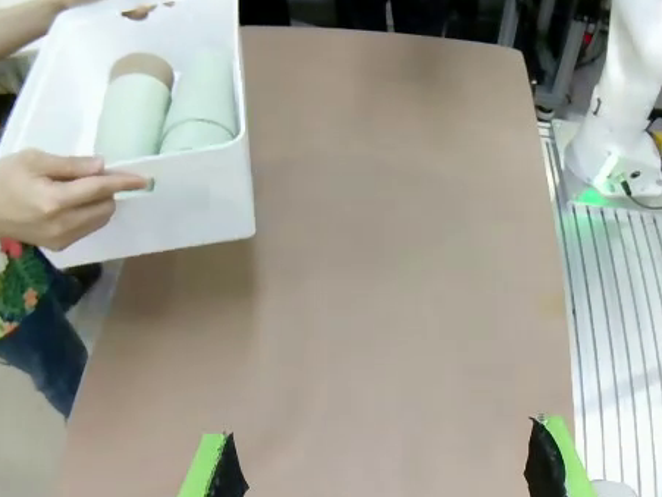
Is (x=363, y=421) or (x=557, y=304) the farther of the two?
(x=557, y=304)

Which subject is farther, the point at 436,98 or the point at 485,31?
the point at 485,31

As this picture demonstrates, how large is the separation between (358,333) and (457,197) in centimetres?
26.6

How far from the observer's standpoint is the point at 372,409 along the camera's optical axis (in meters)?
0.579

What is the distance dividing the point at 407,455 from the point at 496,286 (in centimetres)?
25.5

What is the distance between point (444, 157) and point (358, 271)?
25.6 cm

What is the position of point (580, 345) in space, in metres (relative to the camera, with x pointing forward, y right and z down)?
(0.772, 0.396, 0.149)

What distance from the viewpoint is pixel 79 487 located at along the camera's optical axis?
520mm

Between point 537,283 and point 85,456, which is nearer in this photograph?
point 85,456

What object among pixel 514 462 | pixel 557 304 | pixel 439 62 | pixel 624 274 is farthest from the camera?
pixel 439 62

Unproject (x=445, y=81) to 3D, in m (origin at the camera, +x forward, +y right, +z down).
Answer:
(0.933, 0.209, -0.309)

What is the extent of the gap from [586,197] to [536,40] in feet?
5.485

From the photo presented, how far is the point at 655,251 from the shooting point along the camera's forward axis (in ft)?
2.868

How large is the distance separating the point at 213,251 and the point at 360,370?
0.260 metres

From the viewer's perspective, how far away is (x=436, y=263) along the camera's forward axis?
696 mm

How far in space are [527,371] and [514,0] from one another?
5.358 ft

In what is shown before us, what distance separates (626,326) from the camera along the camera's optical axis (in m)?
0.787

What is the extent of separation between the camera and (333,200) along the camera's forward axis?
2.504 feet

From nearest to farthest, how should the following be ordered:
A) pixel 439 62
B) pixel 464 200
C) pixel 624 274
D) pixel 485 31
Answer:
pixel 464 200 → pixel 624 274 → pixel 439 62 → pixel 485 31

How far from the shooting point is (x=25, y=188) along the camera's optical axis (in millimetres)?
376

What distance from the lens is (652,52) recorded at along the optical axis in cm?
65.2

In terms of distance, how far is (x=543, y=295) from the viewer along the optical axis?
2.183 ft

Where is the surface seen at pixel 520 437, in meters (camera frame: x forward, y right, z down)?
(0.553, 0.216, 0.213)
